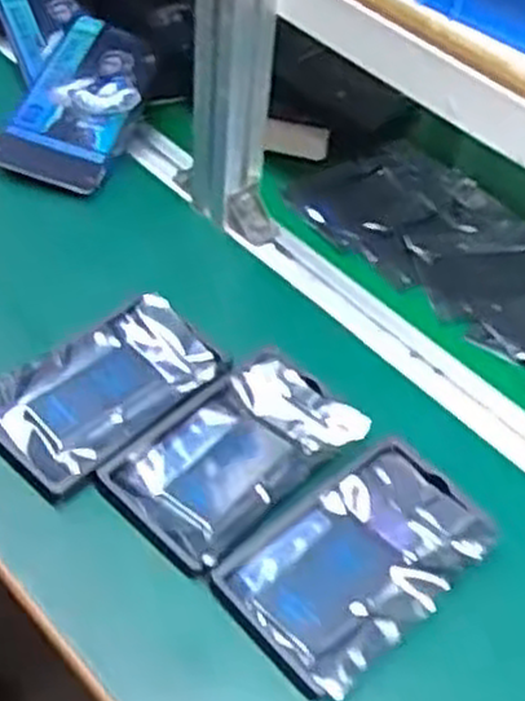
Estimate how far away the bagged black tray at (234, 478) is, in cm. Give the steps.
Edges: (141, 533), (317, 381)
Physical size ≈ 15.0 cm
Size in the image = √((317 - 141)² + (533 - 381)²) = 233 px
Focal length ≈ 940 px
Distance = focal length · physical size / size in the image = 940 · 15.0 / 233 = 60.5 cm
